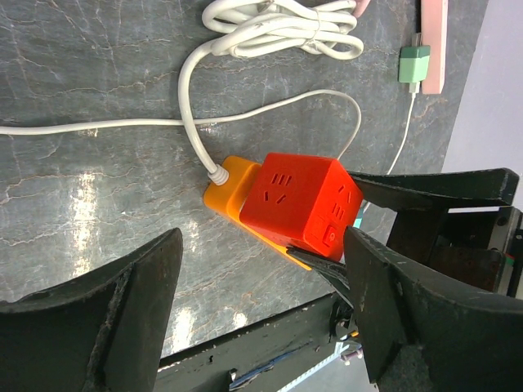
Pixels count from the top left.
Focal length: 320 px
If this camera image were flipped horizontally once, which side of the orange socket block near (304, 199) would the glossy yellow cube socket be on: right or left?
right
Shifting the glossy yellow cube socket which way, left or right in the camera view, would widen the horizontal gap between it and the orange socket block near (304, 199)?
left
